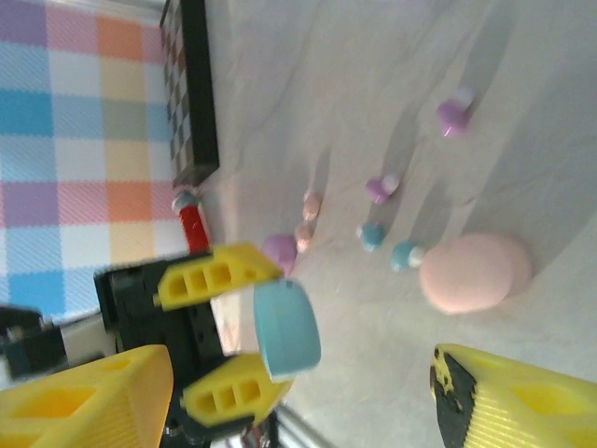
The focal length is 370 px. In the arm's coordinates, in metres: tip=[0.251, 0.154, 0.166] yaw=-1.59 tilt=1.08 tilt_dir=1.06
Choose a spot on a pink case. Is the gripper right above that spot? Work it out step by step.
Pink case: at (474, 273)
Spot straight below the gripper: (584, 289)
Gap right in the picture: about -0.040 m
Gap up in the picture: about 0.005 m
Picture right, in the arm's axes = (cos(yaw), sin(yaw)) = (cos(-1.59), sin(-1.59)) = (-0.019, -1.000)
Picture up, in the arm's axes = (-sin(yaw), cos(yaw)) = (1.000, -0.019)
Move = gap right * picture right + gap up * picture up = -0.040 * (-0.019, -1.000) + 0.005 * (1.000, -0.019) = (0.006, 0.040) m
Target = tip + move = (0.251, 0.154) + (0.006, 0.040) = (0.257, 0.194) m
Distance to move = sqrt(0.006^2 + 0.040^2) = 0.040 m
Lined up (within 0.02 m)? 0.040 >= 0.02, so no
